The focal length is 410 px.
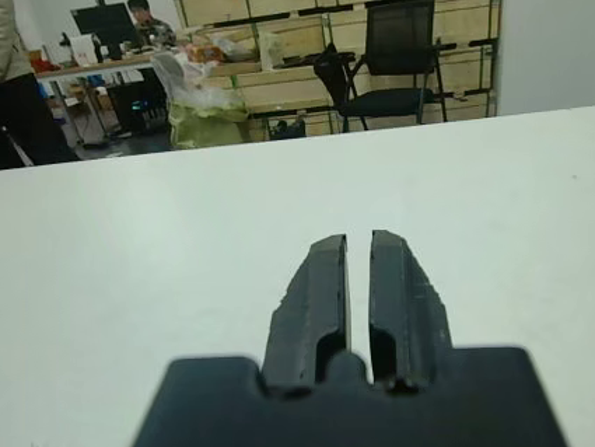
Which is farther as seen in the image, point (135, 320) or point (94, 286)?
point (94, 286)

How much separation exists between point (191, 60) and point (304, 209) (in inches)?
114.62

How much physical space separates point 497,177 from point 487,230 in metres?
0.107

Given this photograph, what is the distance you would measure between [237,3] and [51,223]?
3.064 metres

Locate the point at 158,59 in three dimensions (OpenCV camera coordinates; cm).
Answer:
(-85.6, -102.4, 287.0)

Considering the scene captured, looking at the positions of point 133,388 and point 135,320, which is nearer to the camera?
point 133,388

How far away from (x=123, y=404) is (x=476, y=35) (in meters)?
2.999

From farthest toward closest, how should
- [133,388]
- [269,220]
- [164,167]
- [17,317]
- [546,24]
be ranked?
[546,24] > [164,167] > [269,220] > [17,317] > [133,388]

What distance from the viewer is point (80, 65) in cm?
389.9

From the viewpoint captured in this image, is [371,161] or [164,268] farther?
[371,161]

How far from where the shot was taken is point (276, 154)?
0.559 meters

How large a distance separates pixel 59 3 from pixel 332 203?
469.0 cm

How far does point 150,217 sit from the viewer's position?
0.431 m

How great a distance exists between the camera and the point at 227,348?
0.765 ft

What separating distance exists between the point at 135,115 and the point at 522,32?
326.9 cm

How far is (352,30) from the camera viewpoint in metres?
2.899

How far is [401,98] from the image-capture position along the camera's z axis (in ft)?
8.000

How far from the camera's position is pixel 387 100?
246.2cm

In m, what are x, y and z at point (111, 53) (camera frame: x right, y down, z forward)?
(-1.614, -1.479, 4.066)

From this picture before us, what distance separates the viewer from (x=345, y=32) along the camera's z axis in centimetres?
292.3

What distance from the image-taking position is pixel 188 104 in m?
2.787

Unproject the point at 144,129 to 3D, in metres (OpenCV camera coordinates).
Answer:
(-1.377, -0.848, 4.146)

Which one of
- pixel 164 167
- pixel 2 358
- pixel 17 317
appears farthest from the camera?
pixel 164 167
